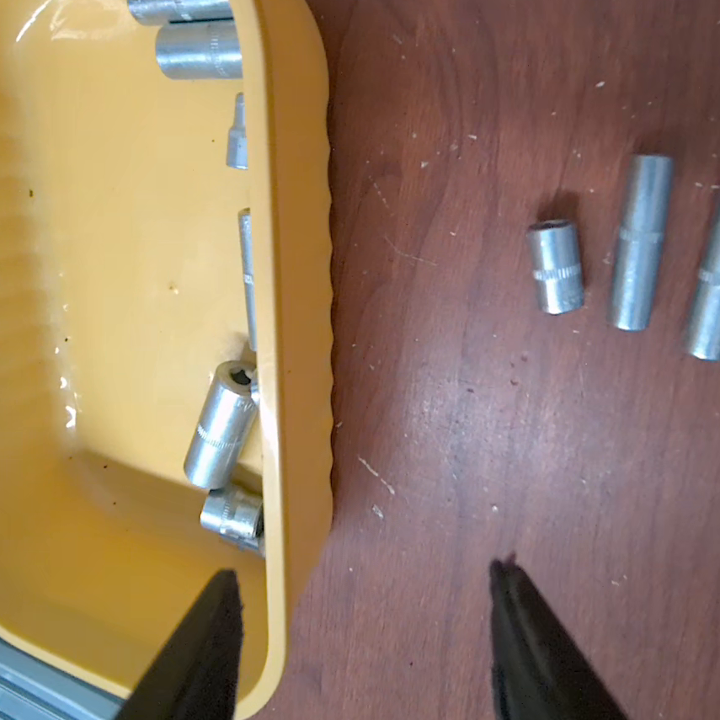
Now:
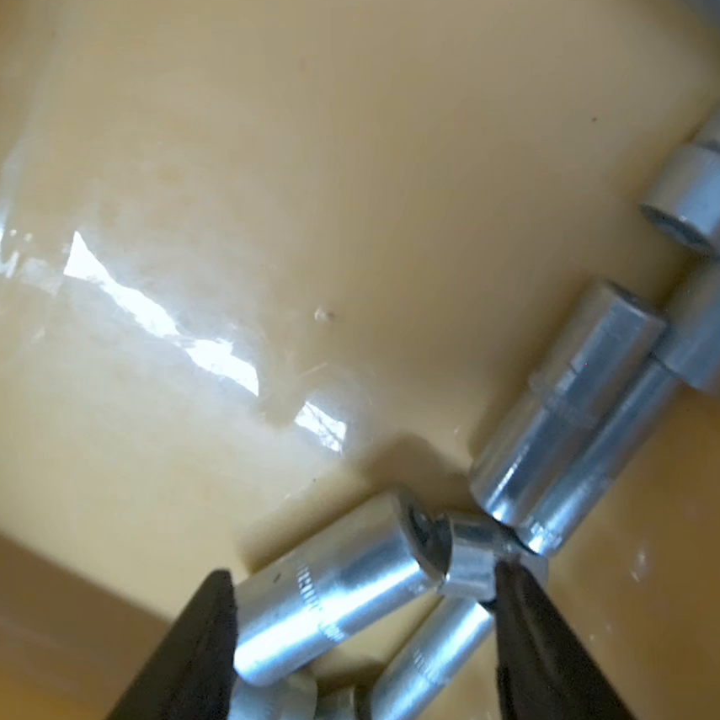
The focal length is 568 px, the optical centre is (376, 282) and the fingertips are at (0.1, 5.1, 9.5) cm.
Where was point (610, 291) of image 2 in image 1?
[239, 215]
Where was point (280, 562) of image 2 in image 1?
[200, 422]
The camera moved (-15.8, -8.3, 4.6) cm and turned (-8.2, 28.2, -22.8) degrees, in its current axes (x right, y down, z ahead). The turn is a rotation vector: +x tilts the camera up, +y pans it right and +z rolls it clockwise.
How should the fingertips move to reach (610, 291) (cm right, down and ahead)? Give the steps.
Match in image 1: (239, 215)
Lens distortion: small
With the camera's turn undone = (239, 215) rotated by (8.2, -28.2, 22.8) degrees = (-61, -33)
Shift in x = -61 - 610 = -671 px
Pixels from centre = -61 - 376 = -437 px
Depth = (focal length * move right - pixels from centre * move ahead) / shift = (568 * (-15.8) - (-437) * 4.6) / (-671) = (-8974.4 - (-2010.2)) / (-671) = -6964.2 / (-671) = 10.4 cm
Right of the camera = (x - centre x) * depth / focal length = (610 - 376) * 10.4 / 568 = 4.3 cm
Down from the camera = (y - centre y) * depth / focal length = (291 - 282) * 10.4 / 568 = 0.2 cm
From the fingertips = (right, down, depth) - fingertips = (4.3, 0.2, 10.4) - (0.1, 5.1, 9.5) = (4.2, -4.9, 0.9) cm
Between the fingers? no
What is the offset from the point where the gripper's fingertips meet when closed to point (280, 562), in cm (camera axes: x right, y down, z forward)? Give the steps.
Match in image 1: (200, 422)
Lens distortion: small
With the camera's turn undone = (200, 422) rotated by (8.2, -28.2, 22.8) degrees = (-230, 199)
Shift in x = -230 - 280 = -510 px
Pixels from centre = -230 - 376 = -606 px
Depth = (focal length * move right - pixels from centre * move ahead) / shift = (568 * (-15.8) - (-606) * 4.6) / (-510) = (-8974.4 - (-2787.6)) / (-510) = -6186.8 / (-510) = 12.1 cm
Right of the camera ~ -2.0 cm
Down from the camera ~ 5.6 cm
From the fingertips = (right, down, depth) - fingertips = (-2.0, 5.6, 12.1) - (0.1, 5.1, 9.5) = (-2.1, 0.5, 2.6) cm
Between the fingers? no
